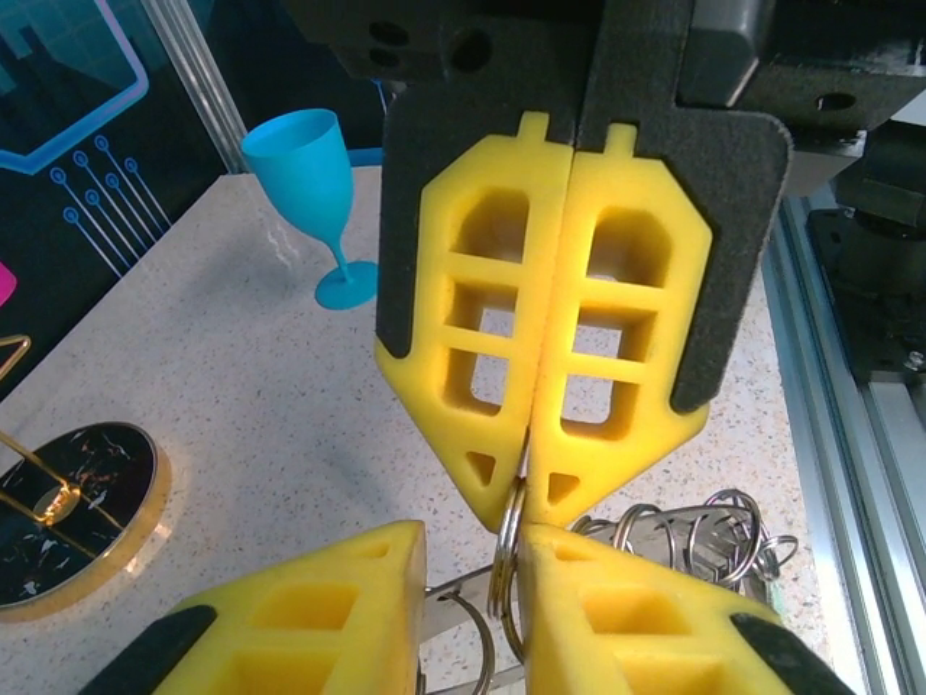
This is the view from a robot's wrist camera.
Q: Measured only along the gripper's pointing direction, how far away from the fingertips is the metal rail at (854, 435)? No need to be exact. Spell it out.
A: twenty-three centimetres
Q: Please say if the metal rail at (854, 435) is on the left or right of the tool.
A: right
